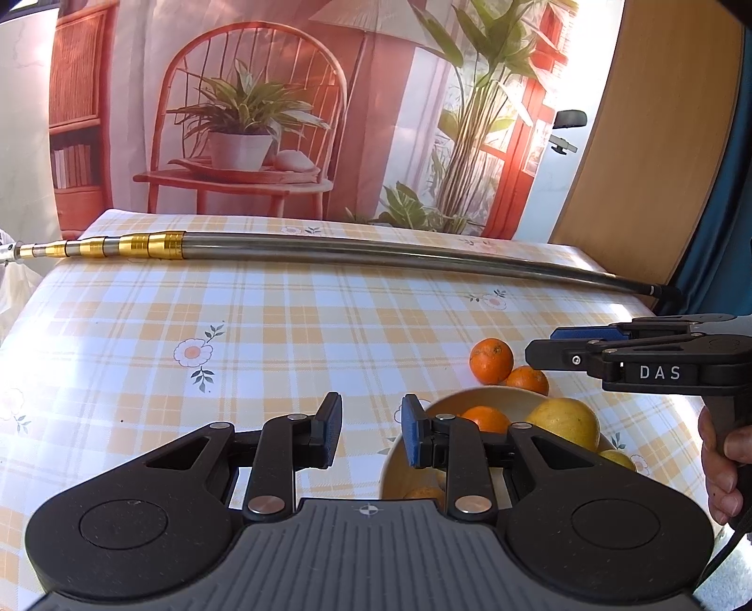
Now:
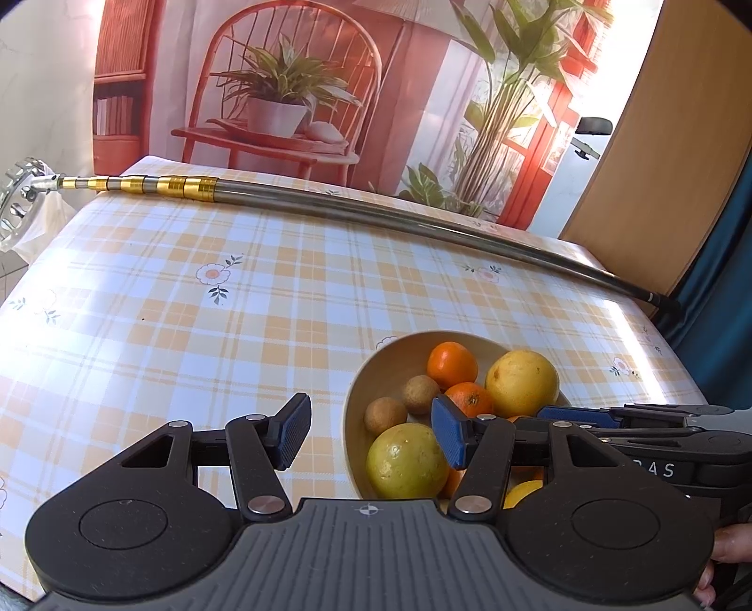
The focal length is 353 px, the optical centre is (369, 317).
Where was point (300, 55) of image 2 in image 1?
[259, 81]
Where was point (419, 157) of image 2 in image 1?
[395, 175]
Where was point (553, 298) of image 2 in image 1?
[563, 314]
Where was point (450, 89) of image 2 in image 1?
[420, 99]
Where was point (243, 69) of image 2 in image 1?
[201, 102]
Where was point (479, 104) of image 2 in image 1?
[452, 111]
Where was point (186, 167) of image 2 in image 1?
[149, 219]
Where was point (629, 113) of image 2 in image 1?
[608, 102]
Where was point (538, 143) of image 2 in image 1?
[517, 145]
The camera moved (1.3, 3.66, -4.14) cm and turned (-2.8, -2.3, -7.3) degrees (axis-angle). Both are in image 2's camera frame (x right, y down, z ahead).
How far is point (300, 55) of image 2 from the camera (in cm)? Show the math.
Same point in image 1: (259, 81)
Lens distortion: too large to triangulate
Depth ≈ 59.4 cm
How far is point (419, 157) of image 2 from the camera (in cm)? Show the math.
Same point in image 1: (395, 175)
Lens distortion: too large to triangulate
Depth ≈ 78.3 cm
